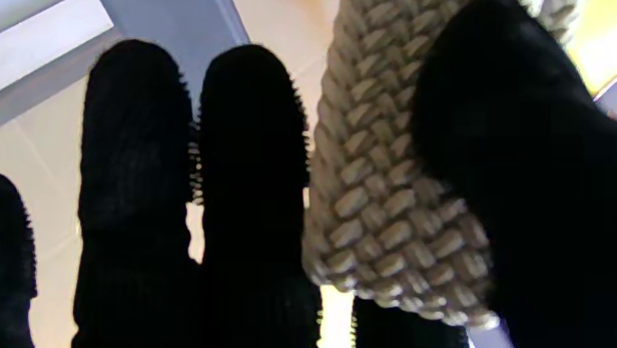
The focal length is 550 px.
[request] Which is closest to the camera between point (x=89, y=294) and point (x=73, y=116)? Tell me briefly.
[reply] Point (x=89, y=294) is closer.
[request] Which is closest to the camera between point (x=328, y=209) and point (x=57, y=121)? Tell me briefly.
[reply] Point (x=328, y=209) is closer.
[request] Which is closest to the camera between point (x=132, y=27) and point (x=402, y=146)? Tell me briefly.
[reply] Point (x=402, y=146) is closer.
[request] depth of point (x=96, y=124)
Tell me briefly.
[reply] Point (x=96, y=124) sits about 3.5 in away.
[request] Find the distance between point (x=57, y=121) and point (x=328, y=209). Tell me briefly.
[reply] Somewhere around 10.6 in.
